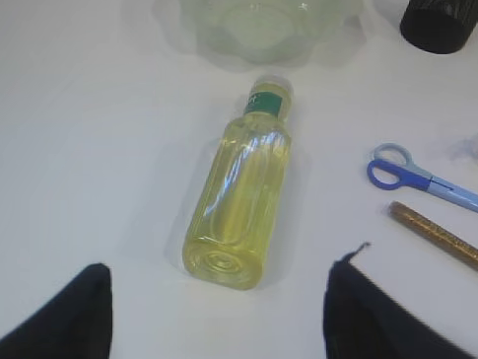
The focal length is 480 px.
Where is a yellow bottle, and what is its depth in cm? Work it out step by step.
Position in the image: (244, 190)
Opposite edges: (208, 173), (281, 190)
Span in the image = √((281 − 208)² + (190 − 173)²) = 75 px
Actual span ≈ 5.9 cm
Distance = focal length × actual span ÷ span in the image = 480 × 5.9 ÷ 75 = 37.8 cm
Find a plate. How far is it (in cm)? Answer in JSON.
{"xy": [260, 2], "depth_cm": 61.4}
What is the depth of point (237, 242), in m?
0.342
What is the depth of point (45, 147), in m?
0.457
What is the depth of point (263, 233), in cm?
35.6
